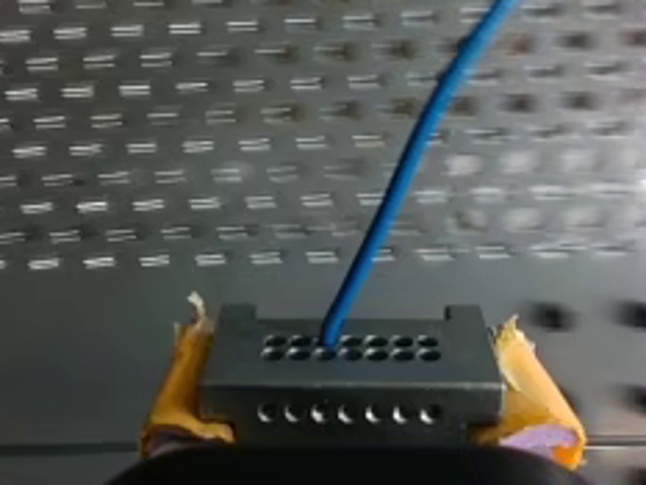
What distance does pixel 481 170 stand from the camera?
0.29 metres

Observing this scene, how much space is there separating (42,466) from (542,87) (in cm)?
22.6

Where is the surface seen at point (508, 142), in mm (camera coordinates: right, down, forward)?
(64, -34, 285)

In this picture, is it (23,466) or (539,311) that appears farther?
(23,466)

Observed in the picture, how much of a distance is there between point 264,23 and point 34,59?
82 mm

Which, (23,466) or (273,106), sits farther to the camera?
(23,466)

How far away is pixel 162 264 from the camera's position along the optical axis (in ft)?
0.98

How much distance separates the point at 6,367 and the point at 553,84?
0.22 m

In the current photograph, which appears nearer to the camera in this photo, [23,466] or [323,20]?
[323,20]

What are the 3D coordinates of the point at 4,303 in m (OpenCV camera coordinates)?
(-0.115, 0.022, 0.306)

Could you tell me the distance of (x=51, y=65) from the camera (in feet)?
0.96

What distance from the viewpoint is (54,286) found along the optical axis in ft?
1.00

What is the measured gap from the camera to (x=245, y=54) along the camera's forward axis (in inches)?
11.33

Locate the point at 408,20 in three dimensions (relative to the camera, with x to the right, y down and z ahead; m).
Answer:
(0.029, -0.075, 0.283)

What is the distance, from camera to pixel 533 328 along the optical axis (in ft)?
0.96

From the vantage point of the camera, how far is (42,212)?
0.985 ft

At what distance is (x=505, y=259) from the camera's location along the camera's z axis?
0.952ft

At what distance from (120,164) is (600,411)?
0.19 m

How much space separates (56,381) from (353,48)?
0.527 feet

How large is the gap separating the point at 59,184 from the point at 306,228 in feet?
0.29

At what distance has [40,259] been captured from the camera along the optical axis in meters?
0.30
